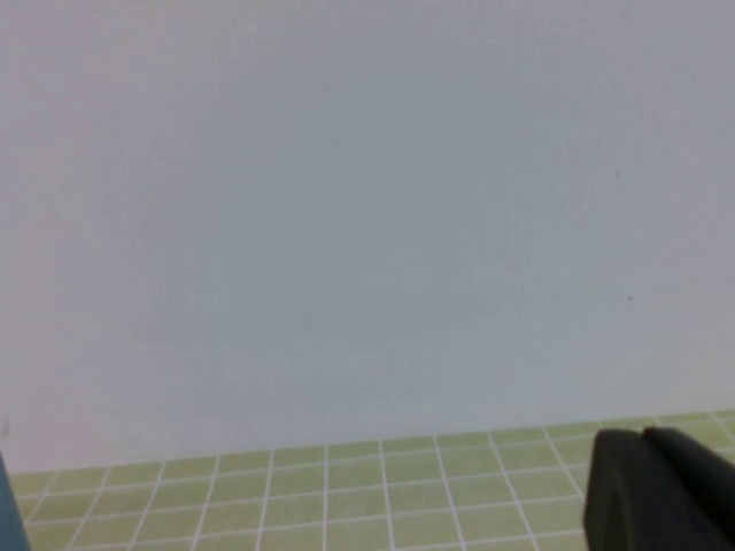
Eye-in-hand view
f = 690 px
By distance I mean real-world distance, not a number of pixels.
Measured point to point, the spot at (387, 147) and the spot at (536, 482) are 29.3 cm apart.
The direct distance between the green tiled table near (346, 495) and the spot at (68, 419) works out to 26.0 cm.
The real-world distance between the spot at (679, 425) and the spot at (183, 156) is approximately 48.3 cm.
